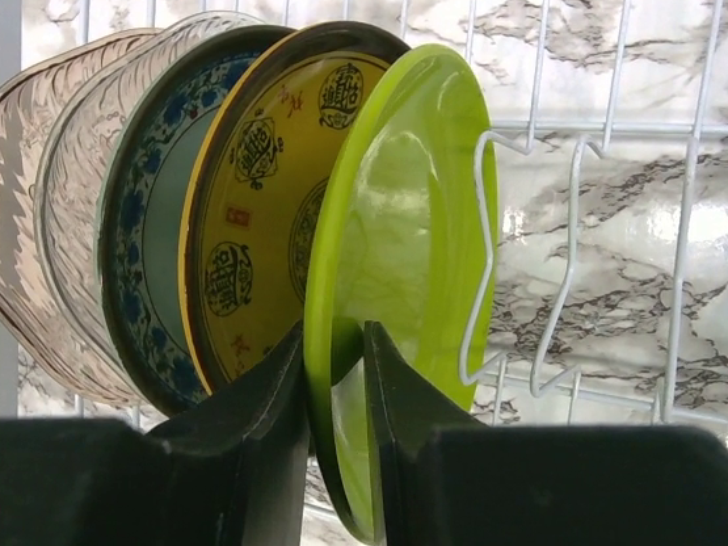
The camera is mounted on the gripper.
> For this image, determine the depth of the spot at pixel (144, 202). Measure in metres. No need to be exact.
0.15 metres
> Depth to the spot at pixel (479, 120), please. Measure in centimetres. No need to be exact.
19 centimetres
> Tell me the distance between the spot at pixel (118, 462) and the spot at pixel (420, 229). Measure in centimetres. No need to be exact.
16 centimetres
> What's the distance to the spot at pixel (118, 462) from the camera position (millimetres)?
36 millimetres
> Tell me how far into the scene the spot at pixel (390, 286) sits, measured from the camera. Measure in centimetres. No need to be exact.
17 centimetres
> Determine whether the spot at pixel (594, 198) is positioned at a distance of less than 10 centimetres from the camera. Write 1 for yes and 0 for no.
0
